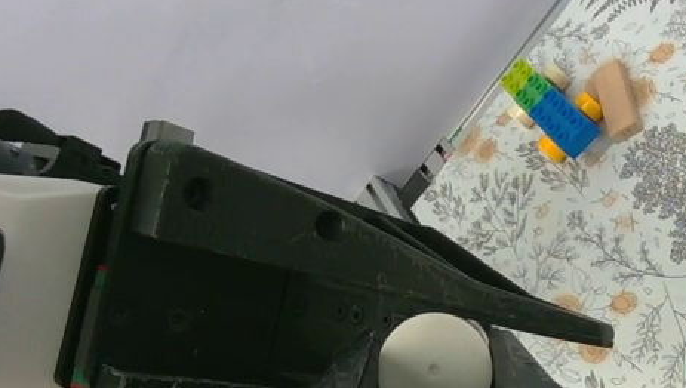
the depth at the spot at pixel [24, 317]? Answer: 15.2 cm
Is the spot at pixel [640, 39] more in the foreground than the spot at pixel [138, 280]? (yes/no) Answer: no
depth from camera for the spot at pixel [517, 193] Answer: 59.6 cm
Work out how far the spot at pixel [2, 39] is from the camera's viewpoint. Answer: 64.2 cm
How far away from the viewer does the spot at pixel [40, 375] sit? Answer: 15.5 cm
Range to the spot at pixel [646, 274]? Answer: 44.7 cm
